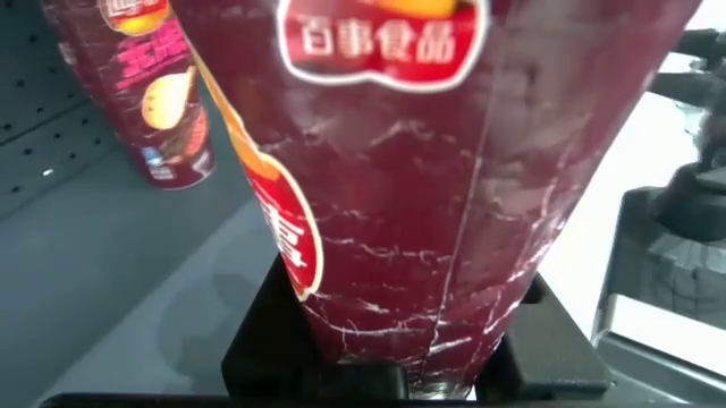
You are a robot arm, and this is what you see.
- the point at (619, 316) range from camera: 371 mm
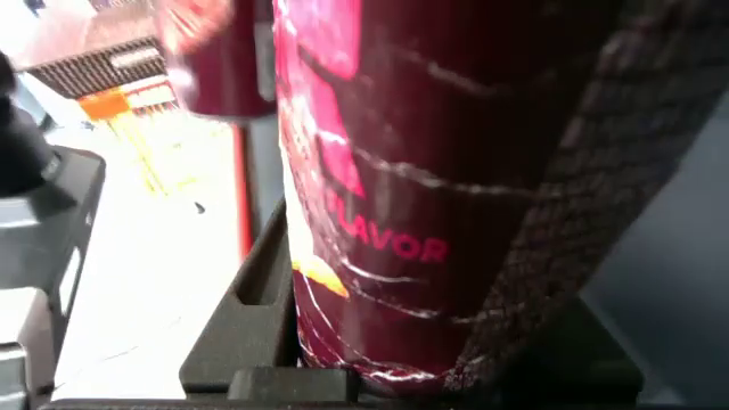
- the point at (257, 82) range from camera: 182 mm
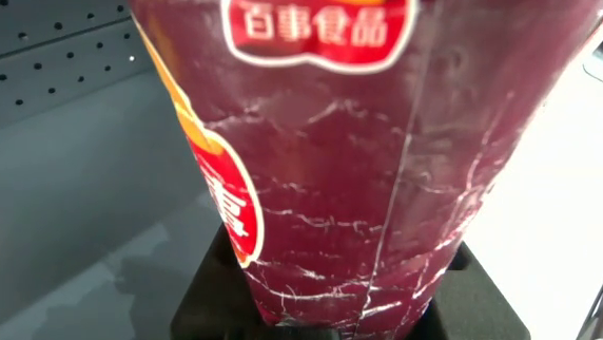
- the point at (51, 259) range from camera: 228 mm
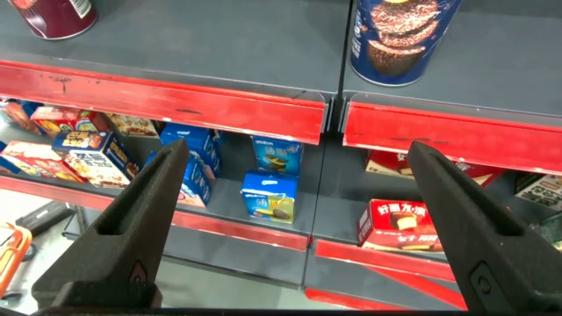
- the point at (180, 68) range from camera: 282 mm
